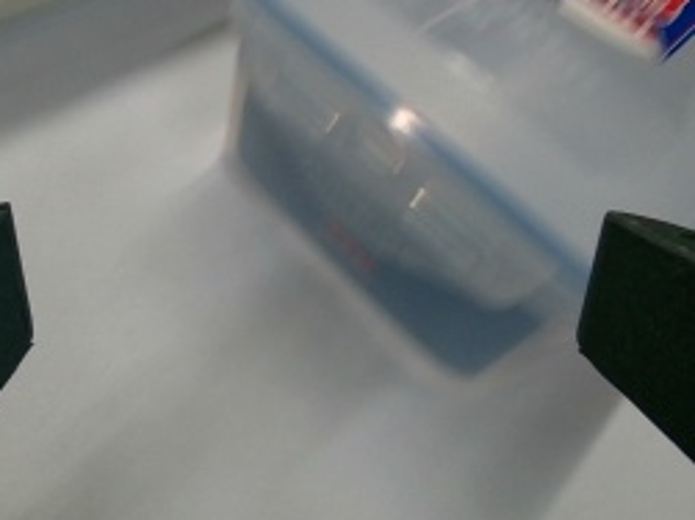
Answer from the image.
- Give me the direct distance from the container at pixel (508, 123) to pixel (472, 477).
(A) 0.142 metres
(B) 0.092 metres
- B
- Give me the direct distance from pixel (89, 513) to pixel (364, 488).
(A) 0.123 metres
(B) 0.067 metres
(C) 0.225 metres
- B
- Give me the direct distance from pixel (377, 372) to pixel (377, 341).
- 0.009 metres
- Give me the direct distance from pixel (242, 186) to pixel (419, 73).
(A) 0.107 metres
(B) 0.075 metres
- B
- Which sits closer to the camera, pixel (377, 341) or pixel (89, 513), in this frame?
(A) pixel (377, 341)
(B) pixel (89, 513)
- B
